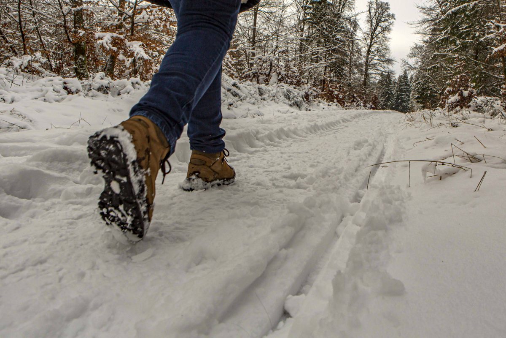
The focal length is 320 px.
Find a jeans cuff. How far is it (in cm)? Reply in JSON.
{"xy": [161, 126], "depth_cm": 83.2}
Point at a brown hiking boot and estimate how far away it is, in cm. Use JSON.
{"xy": [129, 173], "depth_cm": 79.2}
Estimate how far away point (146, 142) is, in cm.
80.7
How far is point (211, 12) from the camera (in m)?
0.895
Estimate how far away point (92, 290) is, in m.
0.752
